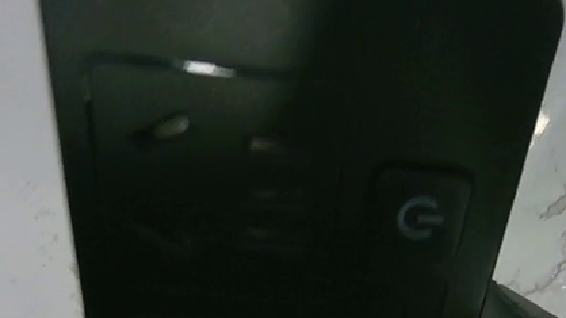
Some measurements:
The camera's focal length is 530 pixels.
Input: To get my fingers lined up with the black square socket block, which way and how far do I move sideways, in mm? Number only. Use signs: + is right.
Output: -4
